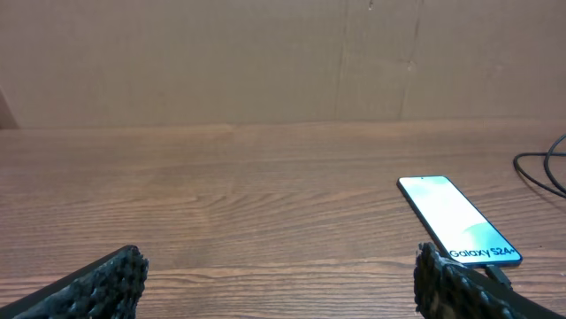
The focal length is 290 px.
the phone located at column 469, row 239 lateral offset (m; use signs: + is right) = 0.207
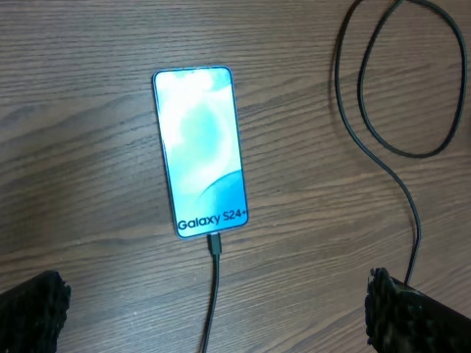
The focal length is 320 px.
the phone located at column 194, row 93 lateral offset (m; count right as positive) = -0.024
